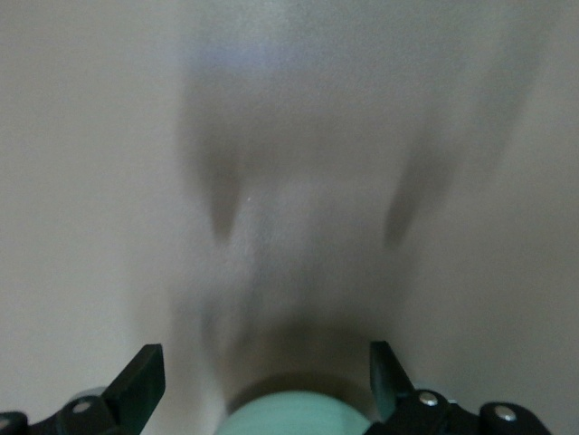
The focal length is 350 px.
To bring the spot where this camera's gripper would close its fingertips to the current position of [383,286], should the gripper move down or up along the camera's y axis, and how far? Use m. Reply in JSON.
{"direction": "up", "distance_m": 0.021}

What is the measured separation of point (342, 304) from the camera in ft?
0.667

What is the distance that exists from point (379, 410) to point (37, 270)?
0.662ft

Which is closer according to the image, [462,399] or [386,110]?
[386,110]

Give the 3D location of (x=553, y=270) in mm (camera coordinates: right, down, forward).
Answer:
(144, 28, 191)

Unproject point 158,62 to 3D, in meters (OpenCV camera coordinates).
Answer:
(-0.061, -0.072, 0.159)

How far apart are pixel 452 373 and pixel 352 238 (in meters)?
0.116

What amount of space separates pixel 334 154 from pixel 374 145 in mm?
20

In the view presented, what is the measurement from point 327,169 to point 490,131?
0.079 m

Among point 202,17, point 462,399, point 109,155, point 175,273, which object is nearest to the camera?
point 202,17

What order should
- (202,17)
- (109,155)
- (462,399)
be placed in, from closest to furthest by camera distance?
(202,17) < (109,155) < (462,399)

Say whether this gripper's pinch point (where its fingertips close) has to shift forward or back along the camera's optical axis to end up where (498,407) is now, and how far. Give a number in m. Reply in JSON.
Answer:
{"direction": "back", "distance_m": 0.066}

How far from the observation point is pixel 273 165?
175mm

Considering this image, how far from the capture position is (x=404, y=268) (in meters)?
0.194

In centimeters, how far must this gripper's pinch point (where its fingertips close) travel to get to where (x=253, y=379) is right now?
7.7

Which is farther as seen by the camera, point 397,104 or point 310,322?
point 310,322

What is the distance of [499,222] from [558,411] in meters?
0.146

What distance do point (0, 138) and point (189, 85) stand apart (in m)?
0.103

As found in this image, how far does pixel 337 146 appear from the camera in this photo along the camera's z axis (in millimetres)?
171

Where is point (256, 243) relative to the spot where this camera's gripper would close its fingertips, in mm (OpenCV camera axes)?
(-8, -46, 28)

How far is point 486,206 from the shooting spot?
179 mm

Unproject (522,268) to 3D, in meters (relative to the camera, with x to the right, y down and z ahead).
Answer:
(0.127, 0.027, 0.191)

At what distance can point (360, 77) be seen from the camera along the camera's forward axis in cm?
15.9

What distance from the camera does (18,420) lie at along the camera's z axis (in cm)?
9.7

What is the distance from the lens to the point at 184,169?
178 millimetres

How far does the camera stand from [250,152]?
0.569ft
